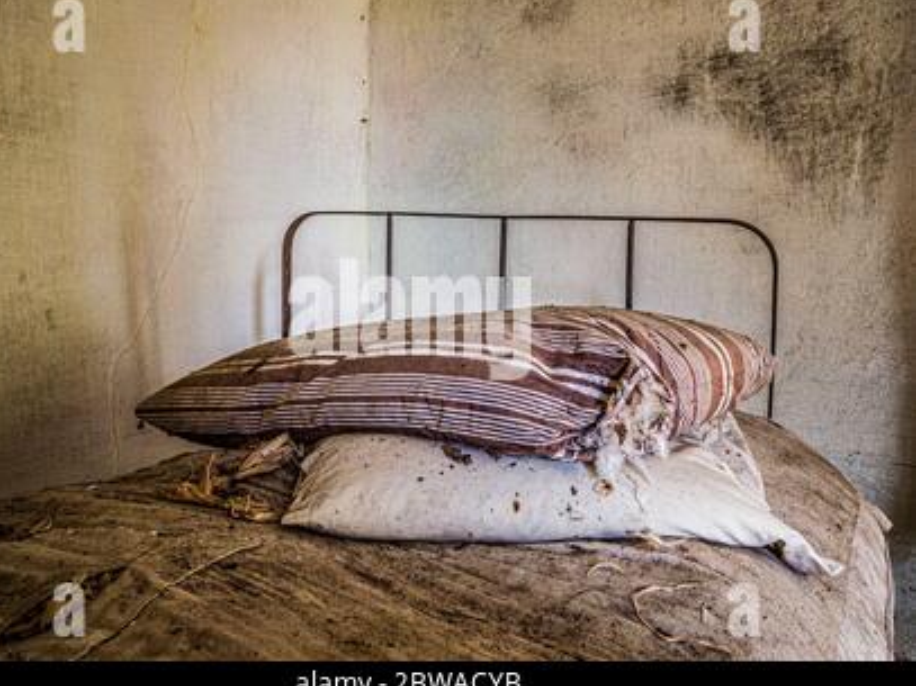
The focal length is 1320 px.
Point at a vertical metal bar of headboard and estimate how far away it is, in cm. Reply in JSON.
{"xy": [388, 262], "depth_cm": 268.9}
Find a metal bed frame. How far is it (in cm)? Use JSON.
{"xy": [539, 219], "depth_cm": 245.1}
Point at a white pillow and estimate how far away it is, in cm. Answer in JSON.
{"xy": [532, 498], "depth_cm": 157.7}
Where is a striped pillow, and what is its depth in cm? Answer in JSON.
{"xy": [478, 383], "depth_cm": 160.1}
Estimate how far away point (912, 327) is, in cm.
208.0
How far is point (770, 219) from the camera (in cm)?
220.0
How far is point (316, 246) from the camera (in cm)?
260.6
